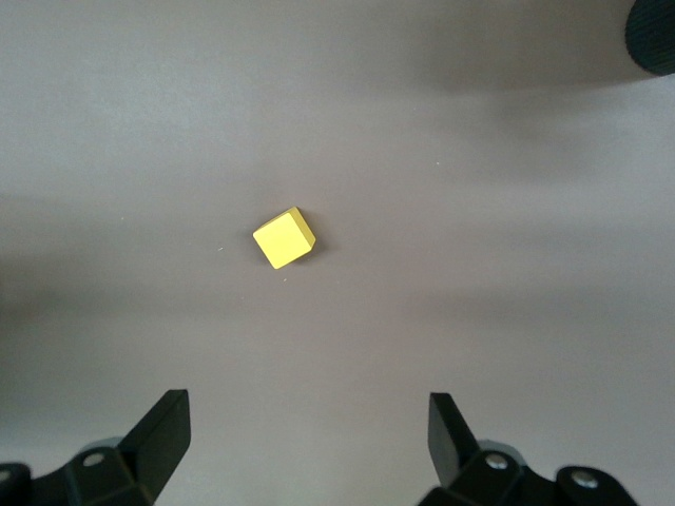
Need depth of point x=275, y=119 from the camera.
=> Approximately 46.7 centimeters.
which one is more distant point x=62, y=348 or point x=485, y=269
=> Point x=62, y=348.
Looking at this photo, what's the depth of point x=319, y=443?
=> Approximately 57.1 centimeters.
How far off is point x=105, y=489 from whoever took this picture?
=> Approximately 9.5 centimeters.
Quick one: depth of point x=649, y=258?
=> Approximately 47.3 centimeters.
